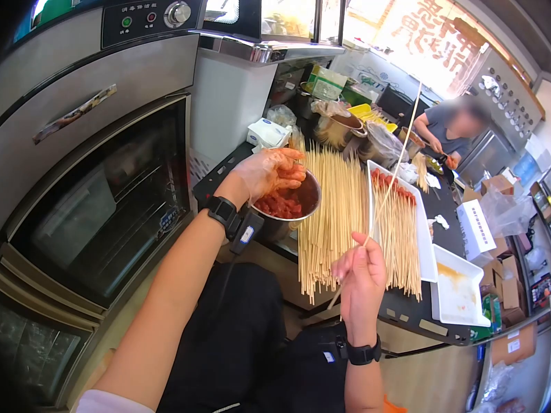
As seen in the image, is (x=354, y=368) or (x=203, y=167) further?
(x=203, y=167)

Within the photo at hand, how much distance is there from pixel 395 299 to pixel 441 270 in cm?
27.0

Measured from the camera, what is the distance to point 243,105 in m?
0.503

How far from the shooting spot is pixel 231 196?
0.312m

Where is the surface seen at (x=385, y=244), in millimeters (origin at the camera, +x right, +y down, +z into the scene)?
(277, 96, 480)

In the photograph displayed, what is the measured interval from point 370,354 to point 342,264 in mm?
146

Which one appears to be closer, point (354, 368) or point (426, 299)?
point (354, 368)

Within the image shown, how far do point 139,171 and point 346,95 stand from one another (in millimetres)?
1118

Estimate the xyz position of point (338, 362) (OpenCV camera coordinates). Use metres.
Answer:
(0.095, 0.249, 0.260)

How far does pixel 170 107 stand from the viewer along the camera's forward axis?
437mm

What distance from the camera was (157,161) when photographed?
0.616 m

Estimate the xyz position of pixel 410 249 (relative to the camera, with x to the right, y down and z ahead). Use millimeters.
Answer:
(367, 117, 487)

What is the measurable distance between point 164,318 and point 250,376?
0.866 feet

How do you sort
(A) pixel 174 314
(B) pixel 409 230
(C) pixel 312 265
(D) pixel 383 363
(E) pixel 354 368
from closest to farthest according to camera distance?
(A) pixel 174 314 < (E) pixel 354 368 < (C) pixel 312 265 < (B) pixel 409 230 < (D) pixel 383 363

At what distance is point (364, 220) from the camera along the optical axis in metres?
0.517

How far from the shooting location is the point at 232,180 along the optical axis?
1.035 feet

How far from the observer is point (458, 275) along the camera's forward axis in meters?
0.508

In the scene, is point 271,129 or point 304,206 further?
point 271,129

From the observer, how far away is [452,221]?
689 millimetres

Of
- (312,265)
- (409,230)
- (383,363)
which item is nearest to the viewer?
(312,265)

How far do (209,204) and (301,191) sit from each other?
0.241m

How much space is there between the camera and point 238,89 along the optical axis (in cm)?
43.2

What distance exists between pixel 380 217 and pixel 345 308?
1.141 ft
